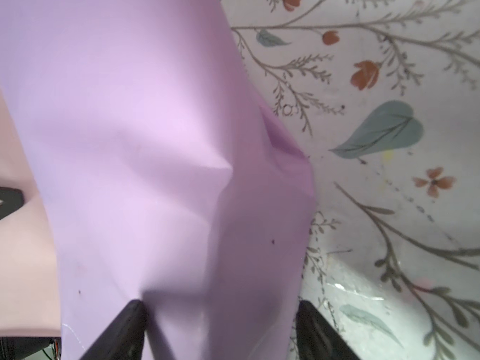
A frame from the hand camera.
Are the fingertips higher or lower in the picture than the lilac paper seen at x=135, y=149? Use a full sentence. In the picture, the fingertips appear lower than the lilac paper seen at x=135, y=149.
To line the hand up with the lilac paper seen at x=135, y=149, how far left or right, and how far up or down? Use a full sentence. The sideways and vertical offset from the gripper's axis to the lilac paper seen at x=135, y=149 is 24 mm to the left and 63 mm up.
